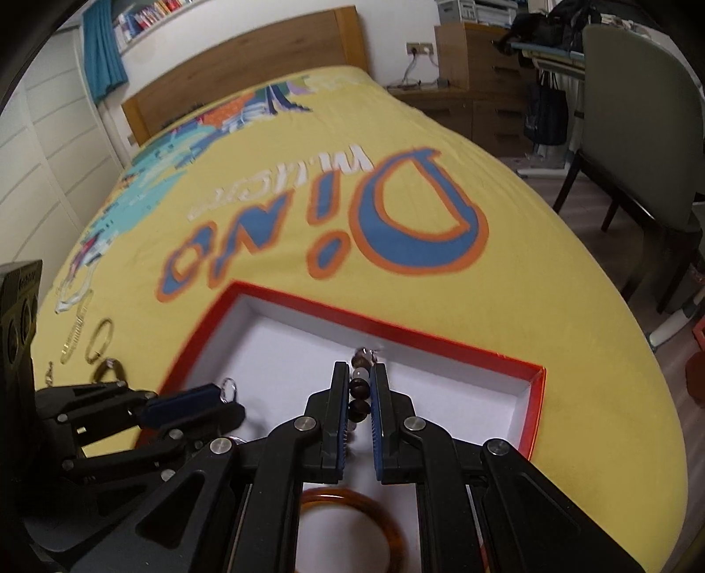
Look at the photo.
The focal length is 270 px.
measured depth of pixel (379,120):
484 millimetres
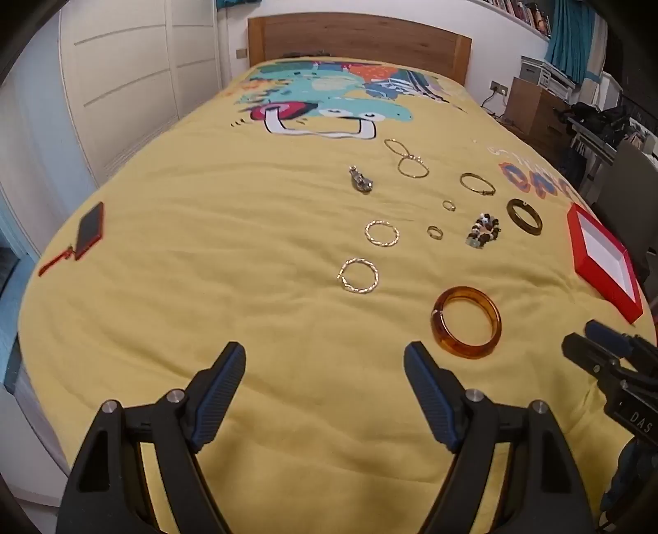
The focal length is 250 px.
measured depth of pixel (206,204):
315 millimetres
